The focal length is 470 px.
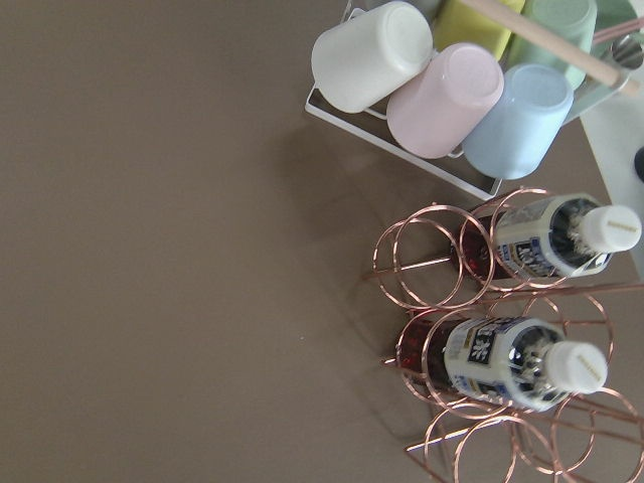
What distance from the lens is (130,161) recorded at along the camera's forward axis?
0.471 m

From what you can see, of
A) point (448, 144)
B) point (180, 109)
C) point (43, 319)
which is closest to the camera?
point (448, 144)

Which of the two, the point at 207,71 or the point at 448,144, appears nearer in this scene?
the point at 448,144

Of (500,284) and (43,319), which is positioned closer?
(43,319)

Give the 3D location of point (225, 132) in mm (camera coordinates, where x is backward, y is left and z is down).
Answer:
(-496, 102, -119)

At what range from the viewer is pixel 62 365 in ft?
1.401

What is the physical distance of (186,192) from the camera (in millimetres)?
477

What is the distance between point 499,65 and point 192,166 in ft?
0.992

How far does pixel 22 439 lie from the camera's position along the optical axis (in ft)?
1.347

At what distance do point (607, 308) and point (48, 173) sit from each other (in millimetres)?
637

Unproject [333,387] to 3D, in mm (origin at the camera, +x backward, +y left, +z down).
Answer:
(-474, -11, 146)

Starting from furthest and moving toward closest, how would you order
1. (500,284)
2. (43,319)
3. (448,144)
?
(500,284) → (43,319) → (448,144)

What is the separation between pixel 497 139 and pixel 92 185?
376 millimetres

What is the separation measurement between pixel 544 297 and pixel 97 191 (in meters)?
0.495

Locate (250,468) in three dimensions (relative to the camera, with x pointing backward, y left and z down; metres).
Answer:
(-0.445, 0.069, 0.213)

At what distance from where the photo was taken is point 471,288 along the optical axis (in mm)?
523

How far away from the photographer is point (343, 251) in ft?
1.643

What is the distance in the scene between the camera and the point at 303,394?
1.532 ft

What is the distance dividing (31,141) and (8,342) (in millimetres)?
192

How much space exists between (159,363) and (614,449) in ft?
1.658

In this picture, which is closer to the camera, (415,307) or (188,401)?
(188,401)

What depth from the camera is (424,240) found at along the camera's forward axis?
521 mm

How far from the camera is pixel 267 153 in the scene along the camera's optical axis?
1.646ft
